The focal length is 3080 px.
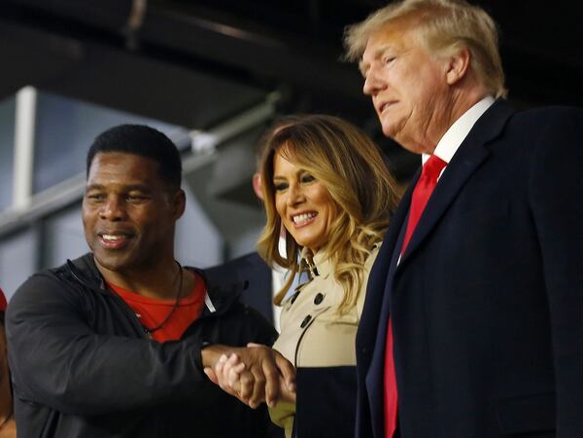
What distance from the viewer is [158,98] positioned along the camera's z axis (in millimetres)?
20269

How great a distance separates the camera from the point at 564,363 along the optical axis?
5.46m

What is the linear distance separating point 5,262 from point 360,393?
46.1 ft

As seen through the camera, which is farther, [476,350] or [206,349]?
[206,349]

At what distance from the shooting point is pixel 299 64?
1823 centimetres

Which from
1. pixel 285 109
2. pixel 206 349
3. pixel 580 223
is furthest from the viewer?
pixel 285 109

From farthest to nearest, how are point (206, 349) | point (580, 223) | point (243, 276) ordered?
point (243, 276), point (206, 349), point (580, 223)

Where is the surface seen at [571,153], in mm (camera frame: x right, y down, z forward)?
(526, -123, 5787)

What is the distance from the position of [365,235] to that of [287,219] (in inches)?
11.6

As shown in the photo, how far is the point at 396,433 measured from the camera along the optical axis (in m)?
6.01

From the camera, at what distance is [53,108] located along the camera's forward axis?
2560 centimetres

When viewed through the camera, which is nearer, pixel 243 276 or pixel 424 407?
pixel 424 407

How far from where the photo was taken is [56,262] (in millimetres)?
16915

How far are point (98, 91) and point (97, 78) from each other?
462 millimetres

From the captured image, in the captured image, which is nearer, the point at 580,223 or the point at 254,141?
the point at 580,223

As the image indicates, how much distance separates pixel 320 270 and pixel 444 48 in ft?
3.09

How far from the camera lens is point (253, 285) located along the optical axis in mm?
10207

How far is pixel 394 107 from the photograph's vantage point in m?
6.45

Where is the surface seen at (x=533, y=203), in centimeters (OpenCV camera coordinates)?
(45, -3, 573)

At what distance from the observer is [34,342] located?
707cm

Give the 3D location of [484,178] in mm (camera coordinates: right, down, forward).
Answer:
(371, -78, 5939)

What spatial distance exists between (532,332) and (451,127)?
0.81m

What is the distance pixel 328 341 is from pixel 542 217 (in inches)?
49.9
